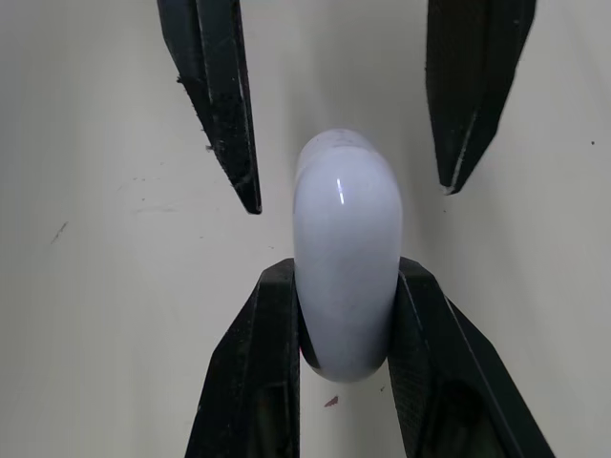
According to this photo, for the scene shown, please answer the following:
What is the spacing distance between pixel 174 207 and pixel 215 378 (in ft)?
0.45

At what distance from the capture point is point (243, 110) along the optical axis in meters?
0.07

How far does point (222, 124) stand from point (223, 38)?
0.02 m

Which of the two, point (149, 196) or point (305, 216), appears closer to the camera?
point (305, 216)

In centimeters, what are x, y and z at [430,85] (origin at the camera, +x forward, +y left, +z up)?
(9.6, -3.2, 3.7)

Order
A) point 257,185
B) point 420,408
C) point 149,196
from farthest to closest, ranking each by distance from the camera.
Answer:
1. point 149,196
2. point 257,185
3. point 420,408

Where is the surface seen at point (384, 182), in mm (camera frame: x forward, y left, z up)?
(66, -14, 8)

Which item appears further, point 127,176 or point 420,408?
point 127,176

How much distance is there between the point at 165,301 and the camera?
0.567ft

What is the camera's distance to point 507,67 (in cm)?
7.7

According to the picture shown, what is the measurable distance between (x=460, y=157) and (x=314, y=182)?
4.0 cm

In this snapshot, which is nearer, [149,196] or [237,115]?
[237,115]

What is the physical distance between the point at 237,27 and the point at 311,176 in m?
0.03

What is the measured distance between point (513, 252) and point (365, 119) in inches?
3.80

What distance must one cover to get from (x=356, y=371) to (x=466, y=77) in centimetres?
6.7

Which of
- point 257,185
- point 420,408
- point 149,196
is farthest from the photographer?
point 149,196

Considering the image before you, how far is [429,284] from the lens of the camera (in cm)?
7.3

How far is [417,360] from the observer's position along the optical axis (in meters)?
0.06

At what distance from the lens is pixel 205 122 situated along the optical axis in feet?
0.25

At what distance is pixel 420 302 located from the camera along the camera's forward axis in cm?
6.9

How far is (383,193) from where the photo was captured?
65 mm

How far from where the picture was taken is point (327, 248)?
0.213 ft

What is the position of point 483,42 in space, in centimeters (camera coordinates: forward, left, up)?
(7.5, -3.6, 3.8)
